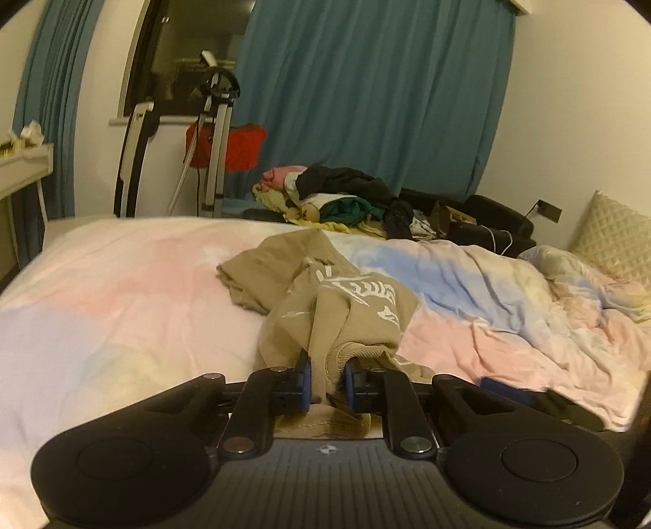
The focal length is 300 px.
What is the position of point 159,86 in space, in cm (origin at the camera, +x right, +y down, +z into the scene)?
(-95.1, -110.7, 124.4)

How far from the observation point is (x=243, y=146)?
1088 mm

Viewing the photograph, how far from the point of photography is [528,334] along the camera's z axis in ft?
1.557

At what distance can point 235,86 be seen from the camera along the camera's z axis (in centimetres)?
97.9

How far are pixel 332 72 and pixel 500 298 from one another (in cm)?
138.9

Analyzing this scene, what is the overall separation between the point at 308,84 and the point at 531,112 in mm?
1454

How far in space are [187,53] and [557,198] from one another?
89.00 inches

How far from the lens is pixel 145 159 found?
1305mm

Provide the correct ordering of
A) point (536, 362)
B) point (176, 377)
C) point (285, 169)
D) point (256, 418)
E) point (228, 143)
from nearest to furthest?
point (256, 418) → point (176, 377) → point (536, 362) → point (228, 143) → point (285, 169)

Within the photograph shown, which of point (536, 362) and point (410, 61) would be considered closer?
point (536, 362)

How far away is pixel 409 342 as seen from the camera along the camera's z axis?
15.06 inches

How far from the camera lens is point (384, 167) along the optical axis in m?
1.673

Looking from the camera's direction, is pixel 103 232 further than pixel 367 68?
No

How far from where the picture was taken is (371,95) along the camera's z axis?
1443 millimetres

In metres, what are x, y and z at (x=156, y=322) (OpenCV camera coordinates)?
(-0.186, 0.041, 0.289)

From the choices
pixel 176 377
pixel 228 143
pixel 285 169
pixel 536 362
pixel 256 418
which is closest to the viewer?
pixel 256 418

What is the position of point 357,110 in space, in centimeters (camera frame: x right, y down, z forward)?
(15.0, -93.0, 144.3)

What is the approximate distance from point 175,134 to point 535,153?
2113 millimetres

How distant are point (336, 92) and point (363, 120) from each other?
0.710 feet

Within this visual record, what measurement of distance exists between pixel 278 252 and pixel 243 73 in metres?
1.255

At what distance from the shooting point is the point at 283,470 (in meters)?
0.052

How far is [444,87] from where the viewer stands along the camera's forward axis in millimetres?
1581

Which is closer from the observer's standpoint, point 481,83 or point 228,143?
point 228,143
